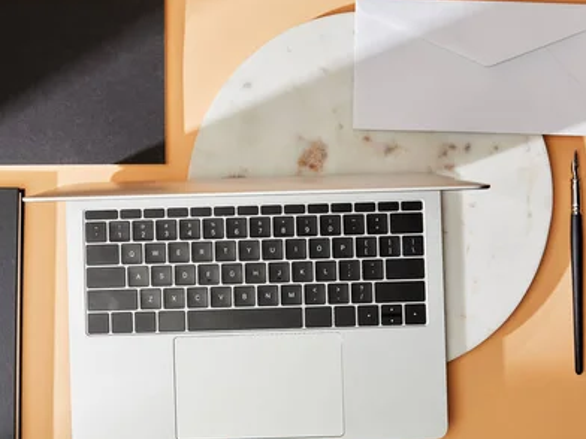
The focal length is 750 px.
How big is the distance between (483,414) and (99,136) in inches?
23.0

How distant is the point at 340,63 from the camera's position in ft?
3.02

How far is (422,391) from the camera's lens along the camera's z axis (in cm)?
89

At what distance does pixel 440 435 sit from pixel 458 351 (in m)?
0.10

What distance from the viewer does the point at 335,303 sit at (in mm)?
866

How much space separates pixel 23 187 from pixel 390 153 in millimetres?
456

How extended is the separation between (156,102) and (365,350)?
0.39 metres

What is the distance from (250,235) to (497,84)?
13.9 inches

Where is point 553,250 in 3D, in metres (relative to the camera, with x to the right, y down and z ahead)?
(0.32, 0.04, 0.96)

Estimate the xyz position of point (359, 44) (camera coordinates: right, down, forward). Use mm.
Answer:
(80, -214, 922)

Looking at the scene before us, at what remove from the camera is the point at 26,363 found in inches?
35.8

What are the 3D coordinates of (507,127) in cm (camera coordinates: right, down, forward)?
(26, -11, 93)

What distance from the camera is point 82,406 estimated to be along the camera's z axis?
86 cm

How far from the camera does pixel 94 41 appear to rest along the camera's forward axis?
912 millimetres

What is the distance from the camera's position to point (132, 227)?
2.77 ft

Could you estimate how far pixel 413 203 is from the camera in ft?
2.85

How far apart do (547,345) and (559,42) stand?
0.37 meters

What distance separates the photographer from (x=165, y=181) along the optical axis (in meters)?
0.91
